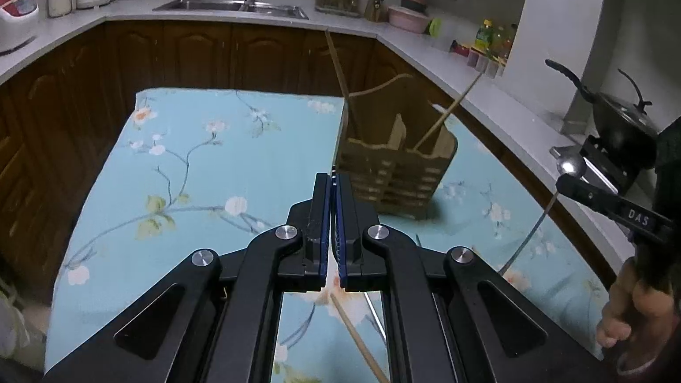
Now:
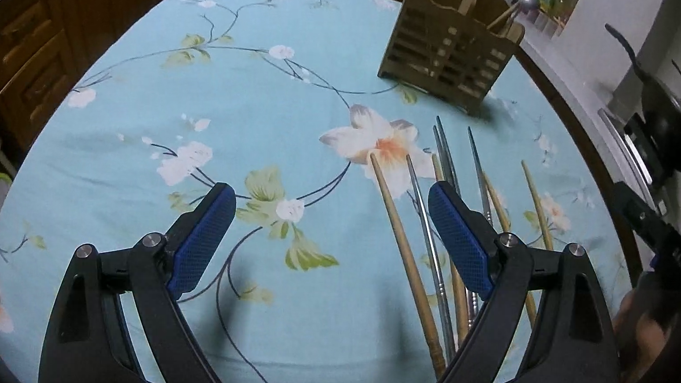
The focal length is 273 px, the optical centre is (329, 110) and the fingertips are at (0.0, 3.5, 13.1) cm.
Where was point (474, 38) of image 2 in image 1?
[408, 165]
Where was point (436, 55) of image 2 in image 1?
[375, 183]
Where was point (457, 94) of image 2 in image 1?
[402, 207]
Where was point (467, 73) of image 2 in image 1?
[407, 192]
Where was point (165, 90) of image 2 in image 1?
[148, 265]
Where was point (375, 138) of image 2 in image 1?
[332, 277]
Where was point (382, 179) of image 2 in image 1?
[343, 313]
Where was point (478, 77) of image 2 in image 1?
[418, 191]
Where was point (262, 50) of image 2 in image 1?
[219, 208]
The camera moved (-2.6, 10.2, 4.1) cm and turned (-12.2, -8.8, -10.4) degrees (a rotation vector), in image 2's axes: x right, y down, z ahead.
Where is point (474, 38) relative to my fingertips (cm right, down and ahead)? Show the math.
In image 1: (408, 165)
Lens distortion: too large to triangulate
Estimated depth: about 26.9 cm
Right of the camera: about 16.4 cm
Down from the camera: about -8.2 cm
Offset = (right, down, depth) - fingertips = (16.4, -8.2, 26.9) - (0.0, 3.5, 13.1) = (16.4, -11.7, 13.8) cm
Between the fingers? no
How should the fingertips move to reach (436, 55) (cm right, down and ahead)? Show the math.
In image 1: (375, 183)
Lens distortion: too large to triangulate
Estimated depth: about 29.9 cm
Right of the camera: about 12.6 cm
Down from the camera: about -6.5 cm
Offset = (right, down, depth) - fingertips = (12.6, -6.5, 29.9) - (0.0, 3.5, 13.1) = (12.6, -10.0, 16.8) cm
Between the fingers? no
